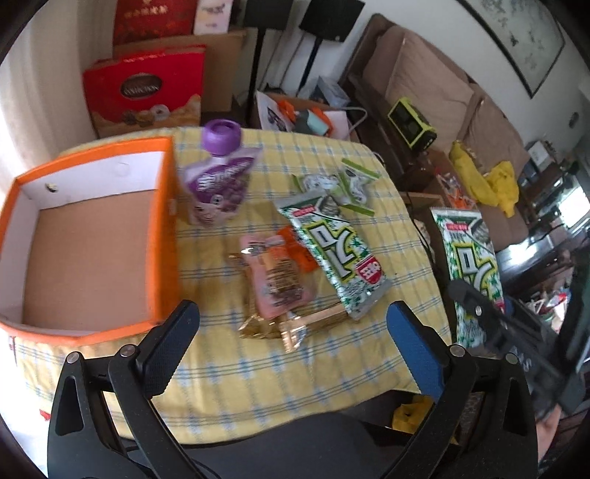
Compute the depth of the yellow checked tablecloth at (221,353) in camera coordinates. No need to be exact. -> ~18 centimeters.
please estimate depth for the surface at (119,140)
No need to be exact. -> ~25 centimeters.
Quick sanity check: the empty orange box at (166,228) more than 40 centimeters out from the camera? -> No.
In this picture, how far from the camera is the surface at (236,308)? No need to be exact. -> ~20 centimeters.
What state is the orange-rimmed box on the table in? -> Open and empty
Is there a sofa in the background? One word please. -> Yes
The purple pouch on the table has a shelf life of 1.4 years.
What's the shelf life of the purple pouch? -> The purple pouch has a shelf life of 1.4 years.
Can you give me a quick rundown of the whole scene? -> A table with a checked cloth holds several snack packets, a purple pouch and an open box with an orange rim. Black gripper fingers come in from the bottom, and another dark gripper on the right is by a green and white packet. Behind the table are red boxes, black stands and a brown sofa.
